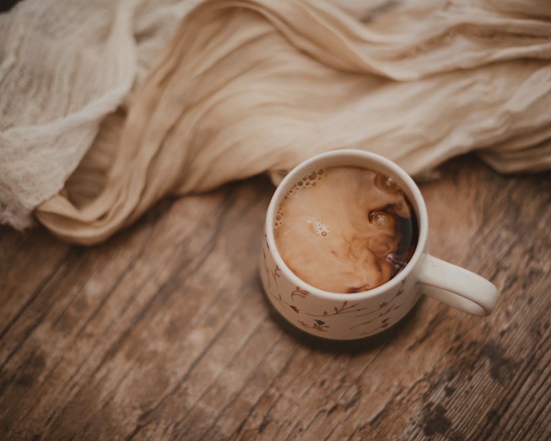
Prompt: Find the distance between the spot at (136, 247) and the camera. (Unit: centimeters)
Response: 44.7 cm from the camera.

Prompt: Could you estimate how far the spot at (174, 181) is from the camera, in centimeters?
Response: That's 44.9 cm.

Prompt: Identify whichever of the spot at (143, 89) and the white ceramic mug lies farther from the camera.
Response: The spot at (143, 89) is further.

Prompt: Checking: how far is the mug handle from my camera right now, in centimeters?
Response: 35.5 cm from the camera.

